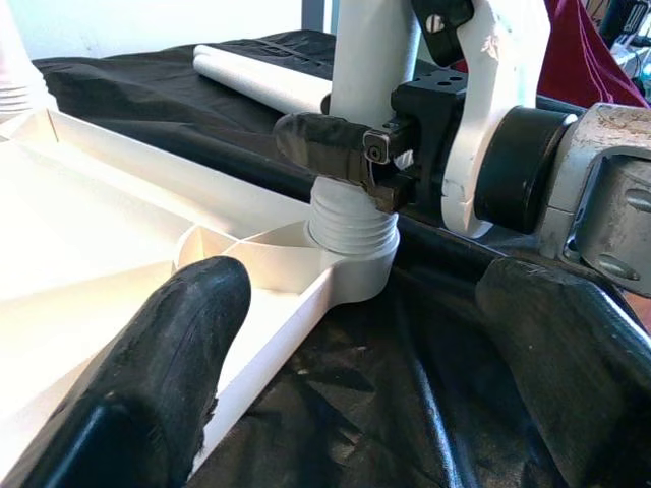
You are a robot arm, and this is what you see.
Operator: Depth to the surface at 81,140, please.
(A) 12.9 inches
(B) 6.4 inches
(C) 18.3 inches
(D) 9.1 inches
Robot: (A)
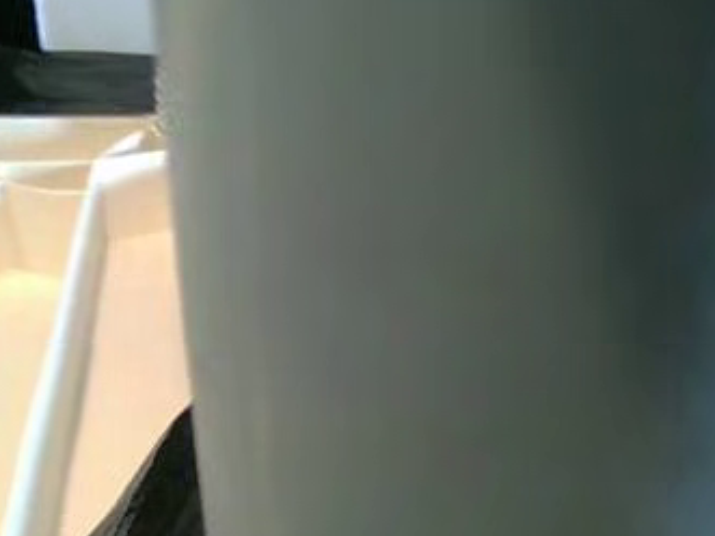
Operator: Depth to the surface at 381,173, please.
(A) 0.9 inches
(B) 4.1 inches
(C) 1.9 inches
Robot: (C)
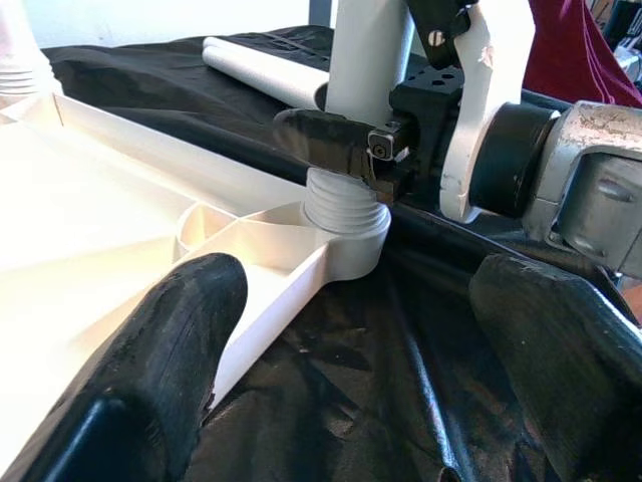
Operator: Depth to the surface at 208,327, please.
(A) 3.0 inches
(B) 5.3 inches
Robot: (A)
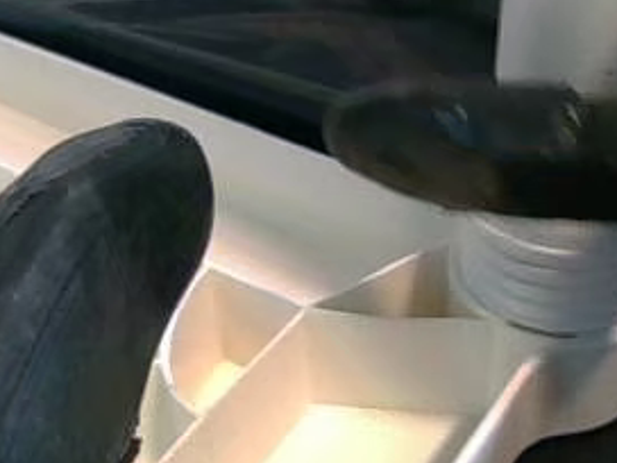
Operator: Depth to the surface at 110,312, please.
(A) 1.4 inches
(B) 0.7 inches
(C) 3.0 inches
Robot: (C)
